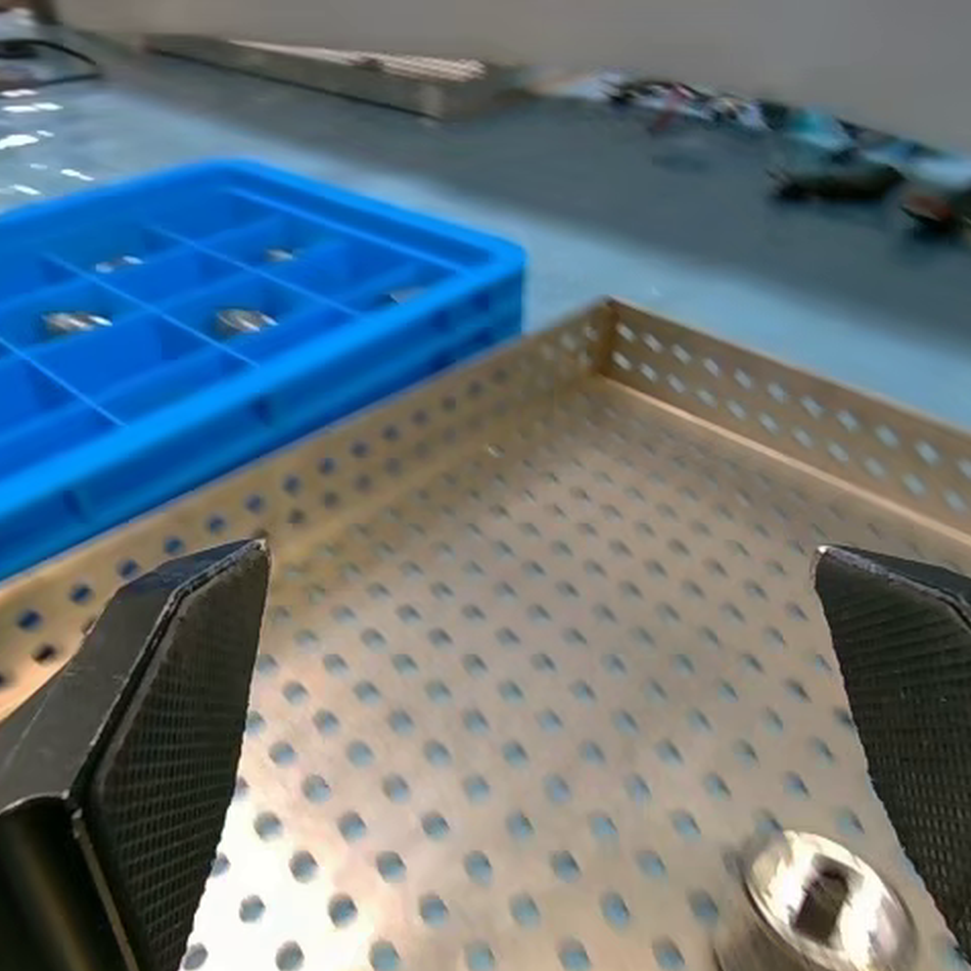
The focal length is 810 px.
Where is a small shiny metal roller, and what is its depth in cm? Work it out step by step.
Location: (812, 914)
Opposite edges: (726, 905), (902, 905)
Span in pixels = 902 - 726 = 176 px
Physical span ≈ 3.9 cm
Depth = focal length × physical span / span in pixels = 810 × 3.9 / 176 = 17.9 cm
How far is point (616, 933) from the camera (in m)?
0.18
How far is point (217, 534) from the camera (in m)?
0.26
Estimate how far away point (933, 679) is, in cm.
7.8
